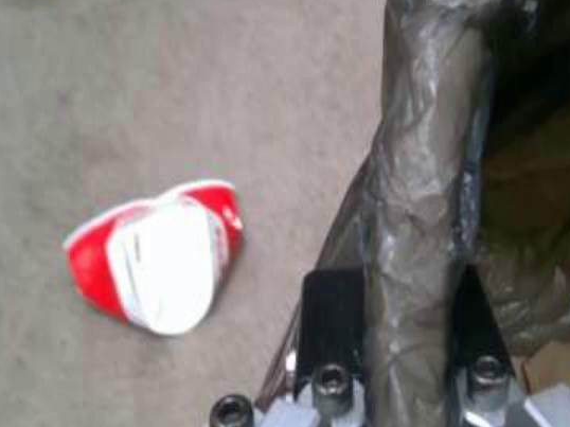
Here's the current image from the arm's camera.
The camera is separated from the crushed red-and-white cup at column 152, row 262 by 46.3 centimetres.
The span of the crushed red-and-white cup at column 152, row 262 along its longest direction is 14.6 centimetres.
